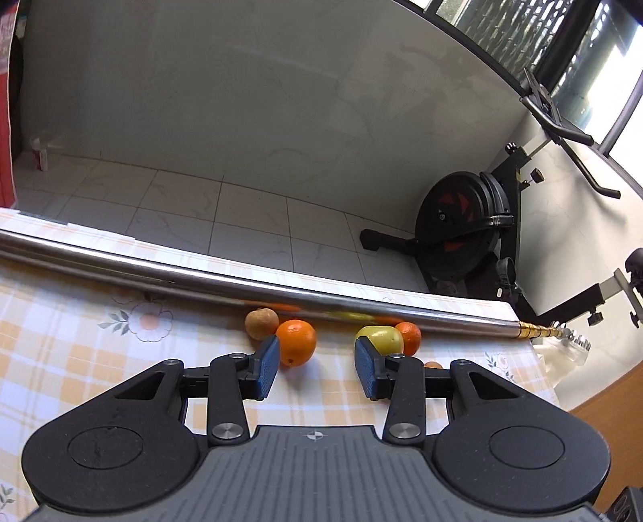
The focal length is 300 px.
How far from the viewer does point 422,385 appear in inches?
3.16

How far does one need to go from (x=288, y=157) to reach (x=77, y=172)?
3.029ft

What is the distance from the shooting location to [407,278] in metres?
1.294

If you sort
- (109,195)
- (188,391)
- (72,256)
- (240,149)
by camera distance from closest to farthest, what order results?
(188,391)
(72,256)
(109,195)
(240,149)

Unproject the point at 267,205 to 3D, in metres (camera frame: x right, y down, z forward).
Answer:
(-0.206, -0.278, 1.238)

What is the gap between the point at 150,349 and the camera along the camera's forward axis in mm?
204

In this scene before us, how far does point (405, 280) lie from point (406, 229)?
39.2 centimetres

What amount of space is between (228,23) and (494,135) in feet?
4.093

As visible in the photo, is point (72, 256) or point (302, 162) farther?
point (302, 162)

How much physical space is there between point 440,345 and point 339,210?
1.147m

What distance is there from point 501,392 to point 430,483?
0.045 meters

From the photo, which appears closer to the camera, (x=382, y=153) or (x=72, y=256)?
(x=72, y=256)

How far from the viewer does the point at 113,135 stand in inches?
37.05

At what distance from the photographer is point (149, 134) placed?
0.987 metres

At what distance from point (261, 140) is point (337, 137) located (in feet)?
1.004

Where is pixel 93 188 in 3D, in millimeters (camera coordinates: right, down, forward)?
(-863, -321, 899)

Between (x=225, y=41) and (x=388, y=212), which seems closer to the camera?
(x=225, y=41)

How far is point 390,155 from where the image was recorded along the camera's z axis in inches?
48.20

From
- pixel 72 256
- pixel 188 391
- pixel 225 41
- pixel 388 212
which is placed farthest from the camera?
pixel 388 212

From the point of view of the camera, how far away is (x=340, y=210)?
142.2 cm

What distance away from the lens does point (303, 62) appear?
89.1 centimetres

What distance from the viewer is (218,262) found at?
0.297m

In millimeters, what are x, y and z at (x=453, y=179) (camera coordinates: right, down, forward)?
(581, -390, 1145)
